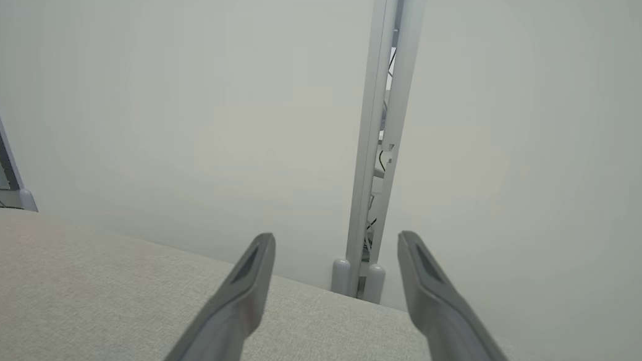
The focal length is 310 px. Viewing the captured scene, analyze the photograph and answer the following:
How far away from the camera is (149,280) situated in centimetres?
35.7

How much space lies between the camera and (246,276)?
0.08 m

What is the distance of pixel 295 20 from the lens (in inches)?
20.63

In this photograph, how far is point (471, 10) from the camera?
0.44m

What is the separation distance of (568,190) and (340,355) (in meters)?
0.45

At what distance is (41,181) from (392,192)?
3.203 feet

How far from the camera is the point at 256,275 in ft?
0.28

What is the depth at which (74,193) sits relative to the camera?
33.13 inches

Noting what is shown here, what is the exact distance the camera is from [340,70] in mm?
529

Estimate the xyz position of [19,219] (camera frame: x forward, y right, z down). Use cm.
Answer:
(48.8, -48.7, 6.3)

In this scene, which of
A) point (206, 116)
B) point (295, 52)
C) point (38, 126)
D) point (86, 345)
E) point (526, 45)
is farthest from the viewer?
point (38, 126)

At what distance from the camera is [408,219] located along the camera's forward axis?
0.59 metres

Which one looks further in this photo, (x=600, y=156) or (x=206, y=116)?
(x=206, y=116)

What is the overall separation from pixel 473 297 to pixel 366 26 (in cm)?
53.7

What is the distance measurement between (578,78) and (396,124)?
0.883ft

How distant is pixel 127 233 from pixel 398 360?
0.81 meters

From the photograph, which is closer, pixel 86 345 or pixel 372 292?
pixel 86 345

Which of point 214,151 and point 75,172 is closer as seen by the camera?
point 214,151

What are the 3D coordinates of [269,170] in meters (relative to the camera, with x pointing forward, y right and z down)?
(0.635, -0.107, -0.021)

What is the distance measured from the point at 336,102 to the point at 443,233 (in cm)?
31.4

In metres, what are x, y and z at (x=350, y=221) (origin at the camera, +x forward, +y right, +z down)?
(0.622, 0.061, 0.084)

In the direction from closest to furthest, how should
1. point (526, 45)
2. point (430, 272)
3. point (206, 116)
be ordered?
point (430, 272), point (526, 45), point (206, 116)

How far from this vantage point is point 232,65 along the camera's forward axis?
1.914 ft
